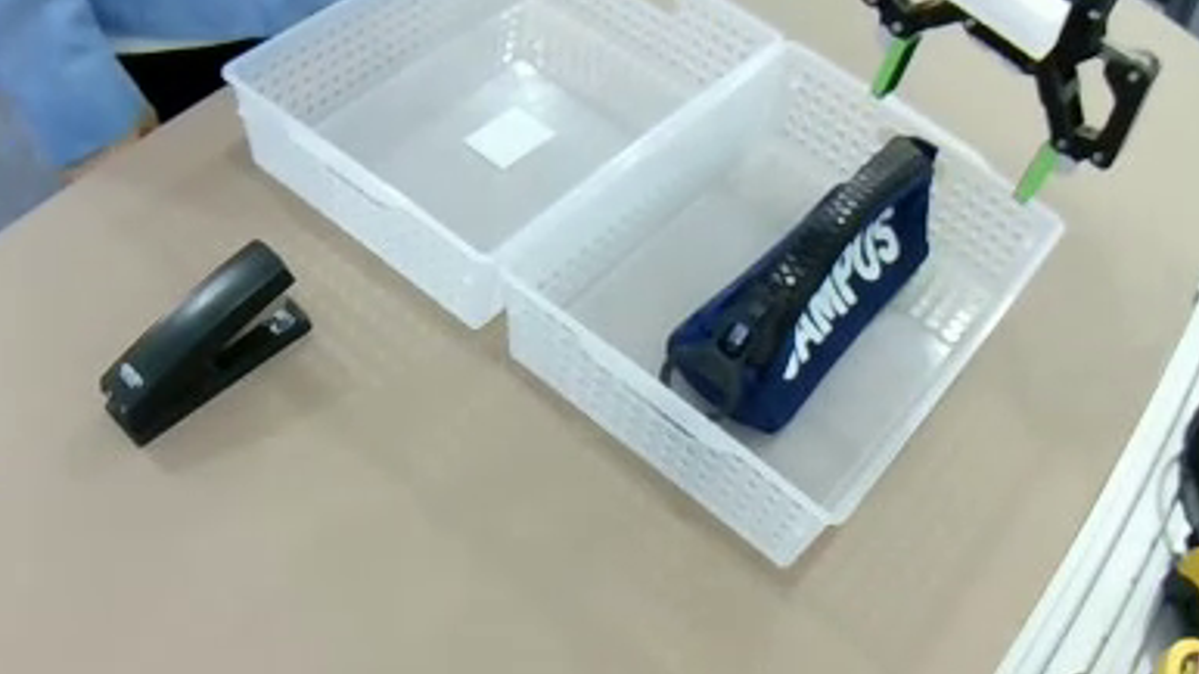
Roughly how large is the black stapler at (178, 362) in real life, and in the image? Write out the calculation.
Physical size: about 11.7 cm
Edges: (110, 414), (291, 278)
Size in pixels = sqrt((291 - 110)^2 + (414 - 278)^2) = 226 px
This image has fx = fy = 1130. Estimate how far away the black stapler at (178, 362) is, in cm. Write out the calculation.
Distance = focal length * physical size / size in pixels = 1130 * 11.7 / 226 = 58.5 cm
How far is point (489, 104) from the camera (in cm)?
72.6
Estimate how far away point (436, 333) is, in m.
0.627
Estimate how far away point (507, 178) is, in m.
0.692
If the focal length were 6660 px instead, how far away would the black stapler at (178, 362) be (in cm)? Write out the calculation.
Distance = focal length * physical size / size in pixels = 6660 * 11.7 / 226 = 344.8 cm
